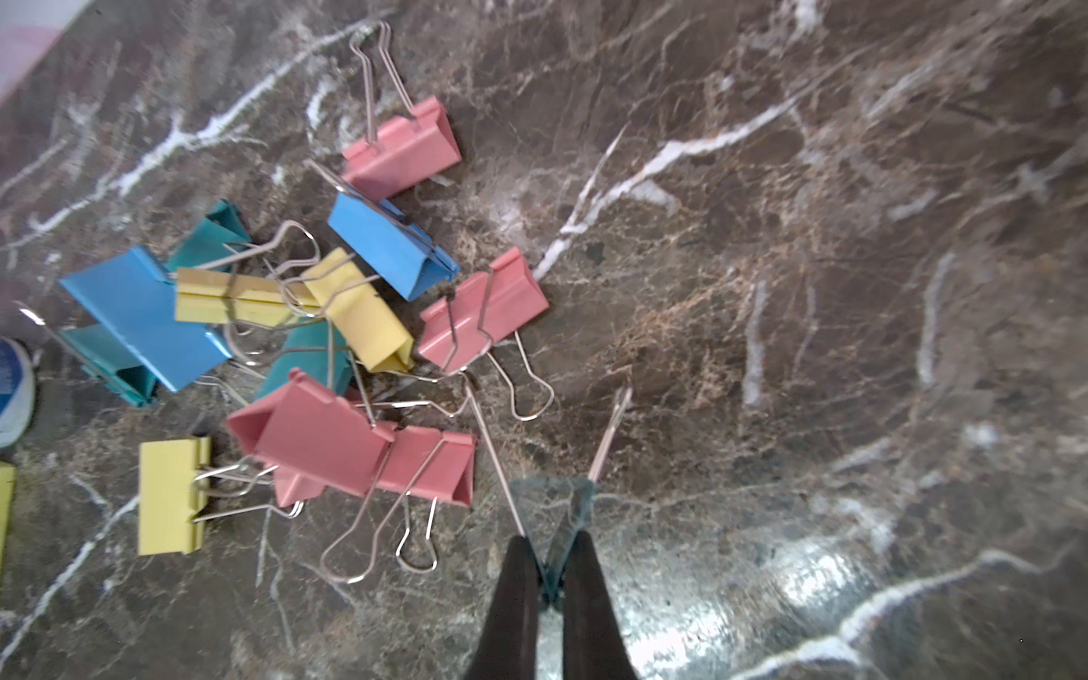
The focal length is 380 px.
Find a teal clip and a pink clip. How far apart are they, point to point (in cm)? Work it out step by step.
Teal clip: pixel (221, 230), depth ~ 18.5 cm
Pink clip: pixel (500, 301), depth ~ 14.6 cm
Difference across the image ~ 14.5 cm
Depth difference = 18.5 - 14.6 = 3.9 cm
Straight-line distance = sqrt(difference across the image**2 + depth difference**2) = sqrt(14.5**2 + 3.9**2) = 15.0 cm
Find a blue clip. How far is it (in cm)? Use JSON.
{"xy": [126, 289], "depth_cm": 15.2}
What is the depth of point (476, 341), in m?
0.153
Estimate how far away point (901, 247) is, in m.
0.129
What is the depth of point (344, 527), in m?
0.179
